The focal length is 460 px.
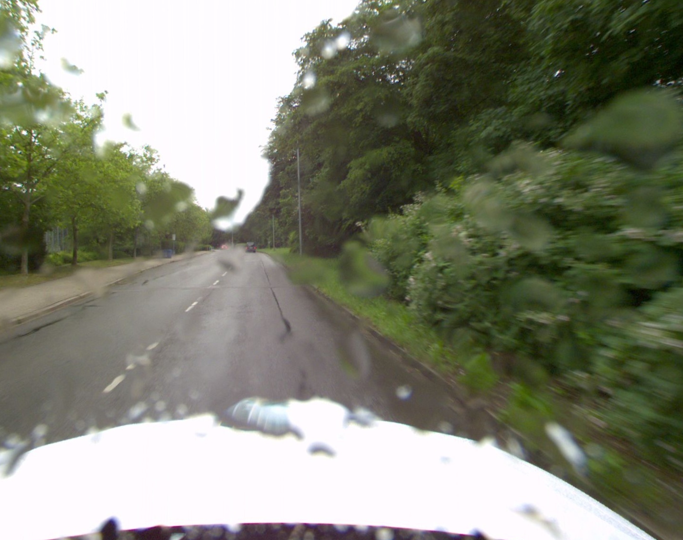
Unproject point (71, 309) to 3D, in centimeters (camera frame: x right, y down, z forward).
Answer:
(-678, 102, 1057)

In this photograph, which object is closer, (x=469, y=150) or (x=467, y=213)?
(x=467, y=213)

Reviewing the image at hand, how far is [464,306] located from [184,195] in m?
68.9

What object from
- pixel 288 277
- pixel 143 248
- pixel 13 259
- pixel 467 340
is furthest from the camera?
pixel 143 248

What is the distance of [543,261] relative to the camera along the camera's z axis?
5110mm

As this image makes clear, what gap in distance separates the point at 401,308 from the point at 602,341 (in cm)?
487

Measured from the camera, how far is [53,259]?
31.1 meters

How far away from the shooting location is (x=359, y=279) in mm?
14201

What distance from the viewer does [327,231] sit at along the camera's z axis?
27.8 m

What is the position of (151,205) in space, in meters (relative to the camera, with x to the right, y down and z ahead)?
(-16.85, -5.56, 38.09)

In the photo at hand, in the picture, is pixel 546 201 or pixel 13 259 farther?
pixel 13 259

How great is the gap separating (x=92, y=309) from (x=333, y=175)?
16.0 meters

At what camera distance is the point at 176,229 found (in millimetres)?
71840

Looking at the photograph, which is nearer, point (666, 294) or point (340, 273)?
point (666, 294)

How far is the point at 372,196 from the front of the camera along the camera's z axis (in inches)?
922

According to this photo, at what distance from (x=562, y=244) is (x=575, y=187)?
1.99 ft

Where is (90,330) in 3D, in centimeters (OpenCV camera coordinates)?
(-454, 110, 772)

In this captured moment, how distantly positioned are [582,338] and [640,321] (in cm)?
104

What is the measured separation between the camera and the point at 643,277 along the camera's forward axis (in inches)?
161

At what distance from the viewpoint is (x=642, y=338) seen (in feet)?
9.49

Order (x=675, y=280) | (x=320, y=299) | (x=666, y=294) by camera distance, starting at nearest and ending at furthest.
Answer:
(x=666, y=294) → (x=675, y=280) → (x=320, y=299)

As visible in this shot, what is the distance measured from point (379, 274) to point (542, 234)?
18.1 feet

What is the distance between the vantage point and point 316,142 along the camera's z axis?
2485cm
